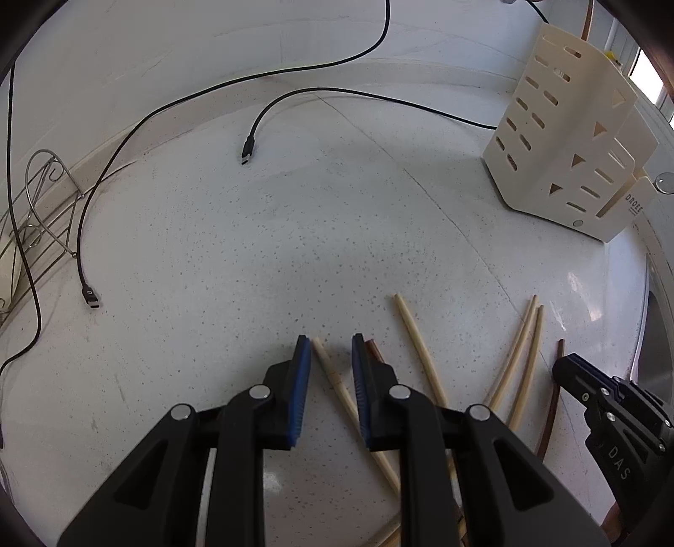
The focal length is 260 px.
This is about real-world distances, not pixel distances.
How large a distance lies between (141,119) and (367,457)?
34.0 cm

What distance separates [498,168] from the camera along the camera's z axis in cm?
18.0

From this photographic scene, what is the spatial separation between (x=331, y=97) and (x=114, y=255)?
0.892 feet

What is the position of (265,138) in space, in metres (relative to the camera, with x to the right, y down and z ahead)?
(-0.061, -0.130, 0.202)

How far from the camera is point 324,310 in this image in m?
0.139

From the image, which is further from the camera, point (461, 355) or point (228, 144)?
point (228, 144)

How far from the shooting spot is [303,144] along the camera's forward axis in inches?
7.82

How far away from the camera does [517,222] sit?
7.00 inches

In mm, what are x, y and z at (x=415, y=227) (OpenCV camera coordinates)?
(55, -37, 166)

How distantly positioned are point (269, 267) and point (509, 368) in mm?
160

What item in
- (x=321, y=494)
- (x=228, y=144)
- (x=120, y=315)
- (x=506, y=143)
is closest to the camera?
(x=321, y=494)

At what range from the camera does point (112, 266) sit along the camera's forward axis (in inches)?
5.63

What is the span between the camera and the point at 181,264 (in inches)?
5.77

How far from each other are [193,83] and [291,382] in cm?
28.3

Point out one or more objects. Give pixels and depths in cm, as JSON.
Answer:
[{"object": "pale chopstick", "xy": [332, 378], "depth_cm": 12.3}]

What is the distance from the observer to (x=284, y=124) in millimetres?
213

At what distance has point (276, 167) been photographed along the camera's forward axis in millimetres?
185

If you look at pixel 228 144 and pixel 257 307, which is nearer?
pixel 257 307
